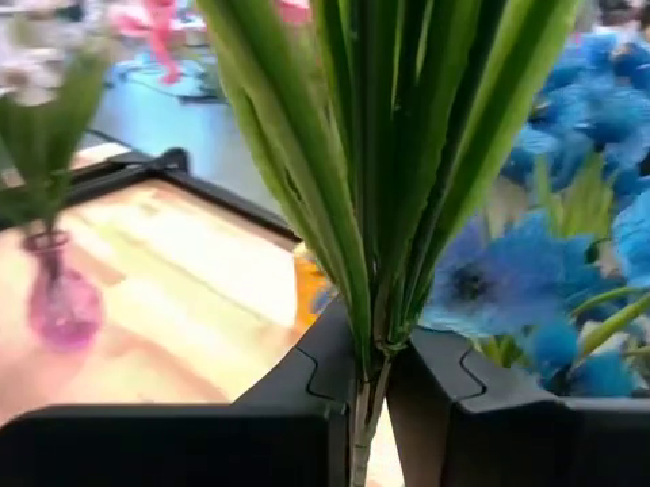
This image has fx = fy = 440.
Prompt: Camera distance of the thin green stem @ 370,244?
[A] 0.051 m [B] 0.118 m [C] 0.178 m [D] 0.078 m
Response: [D]

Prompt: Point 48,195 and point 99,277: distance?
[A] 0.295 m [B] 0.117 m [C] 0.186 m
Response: [C]

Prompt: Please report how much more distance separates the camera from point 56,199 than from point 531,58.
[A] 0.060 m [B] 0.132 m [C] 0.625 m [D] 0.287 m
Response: [D]

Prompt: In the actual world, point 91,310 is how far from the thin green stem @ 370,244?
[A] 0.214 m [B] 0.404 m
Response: [B]

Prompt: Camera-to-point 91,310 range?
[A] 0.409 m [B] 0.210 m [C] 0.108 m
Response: [A]

